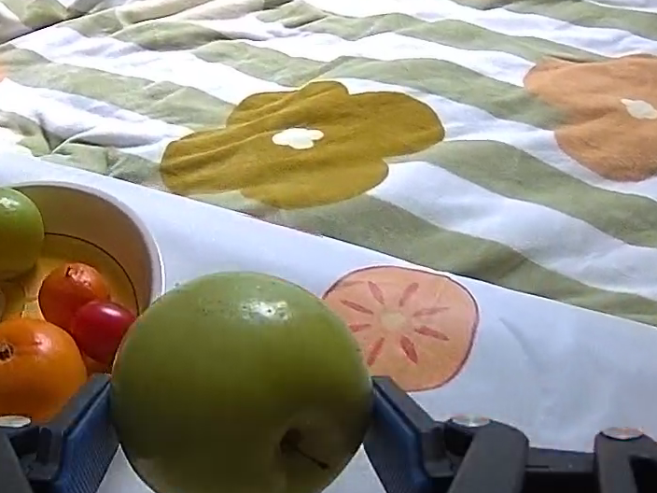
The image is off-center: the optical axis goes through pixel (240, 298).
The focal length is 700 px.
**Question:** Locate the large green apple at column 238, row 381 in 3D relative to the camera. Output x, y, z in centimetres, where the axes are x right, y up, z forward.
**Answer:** 0.1, -2.5, 11.4

